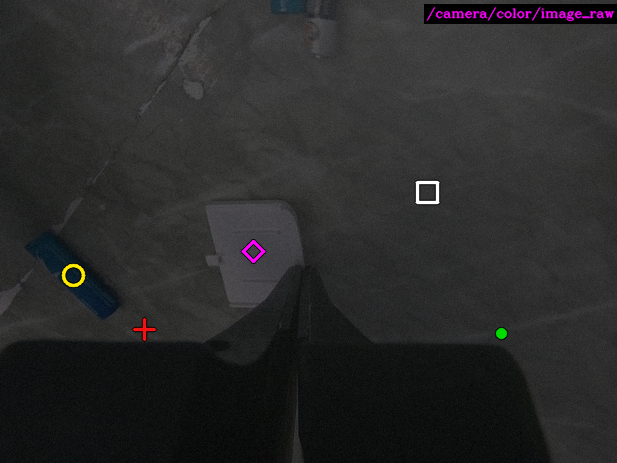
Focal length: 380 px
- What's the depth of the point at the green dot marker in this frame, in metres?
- Around 0.166 metres.
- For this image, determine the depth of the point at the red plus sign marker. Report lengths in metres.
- Close to 0.178 metres.
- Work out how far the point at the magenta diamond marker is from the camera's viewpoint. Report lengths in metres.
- 0.147 metres.
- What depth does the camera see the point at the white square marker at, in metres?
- Roughly 0.135 metres from the viewpoint.
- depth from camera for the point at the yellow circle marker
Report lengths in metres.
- I'd say 0.154 metres.
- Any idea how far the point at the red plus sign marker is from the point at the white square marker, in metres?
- My estimate is 0.141 metres.
